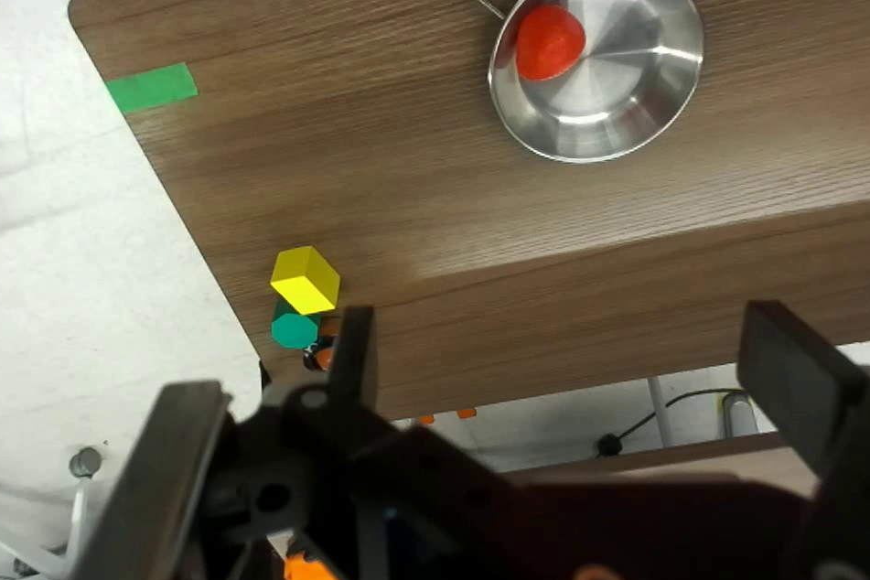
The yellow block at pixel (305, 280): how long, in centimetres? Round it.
6
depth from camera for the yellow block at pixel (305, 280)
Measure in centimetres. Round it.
51
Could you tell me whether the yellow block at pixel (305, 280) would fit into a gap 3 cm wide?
no
